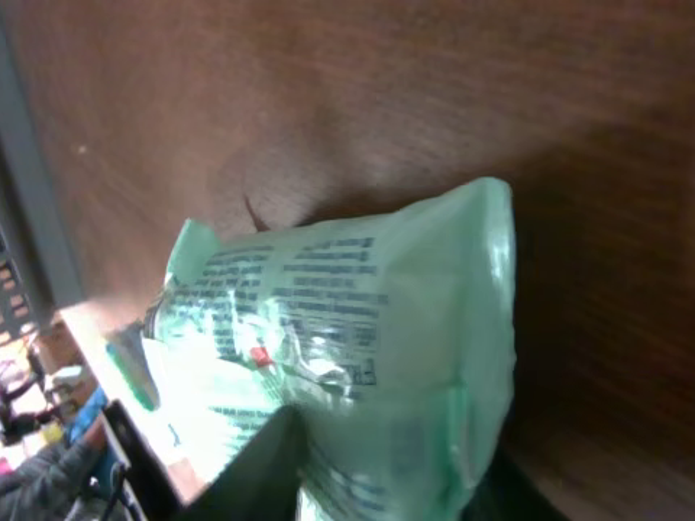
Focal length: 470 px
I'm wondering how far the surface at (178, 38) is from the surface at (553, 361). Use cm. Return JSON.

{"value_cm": 14.5}

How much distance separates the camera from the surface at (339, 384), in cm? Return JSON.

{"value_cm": 7.7}

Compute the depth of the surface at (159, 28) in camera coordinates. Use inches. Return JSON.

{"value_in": 6.3}

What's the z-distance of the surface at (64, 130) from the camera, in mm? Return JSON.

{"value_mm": 326}

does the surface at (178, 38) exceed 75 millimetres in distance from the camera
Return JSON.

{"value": true}

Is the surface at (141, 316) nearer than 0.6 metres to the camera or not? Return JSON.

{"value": true}

